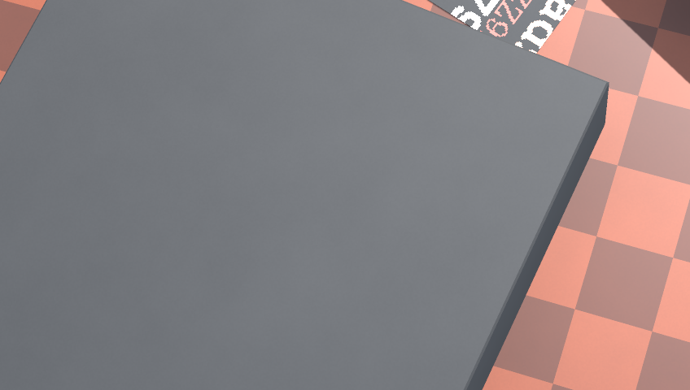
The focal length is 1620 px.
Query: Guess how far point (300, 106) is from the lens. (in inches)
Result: 22.8
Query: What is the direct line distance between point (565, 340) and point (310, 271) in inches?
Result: 4.0
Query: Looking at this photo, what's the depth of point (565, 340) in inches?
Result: 23.3
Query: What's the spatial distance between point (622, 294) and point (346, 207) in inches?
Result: 4.3
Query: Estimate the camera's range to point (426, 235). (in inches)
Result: 22.1
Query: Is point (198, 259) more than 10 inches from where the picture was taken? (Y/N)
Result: Y
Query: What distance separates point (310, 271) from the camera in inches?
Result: 22.1
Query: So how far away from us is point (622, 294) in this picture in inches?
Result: 23.3
